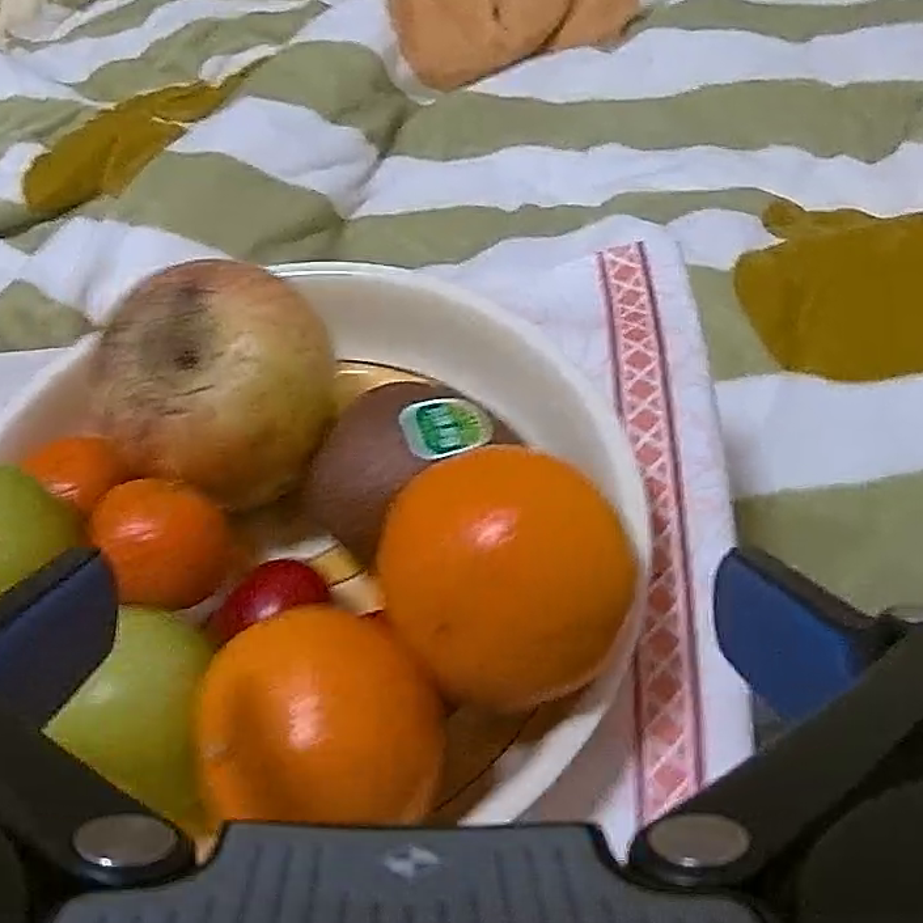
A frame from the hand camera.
If this camera image were flipped horizontally twice, which side of the large glossy orange at (507,558) would the kiwi be on: right or left?
(A) left
(B) right
=> (A) left
If a tape measure were stretched from the kiwi to the large glossy orange at (507,558), which way would it unroll in the image, right or left?
(A) right
(B) left
=> (A) right
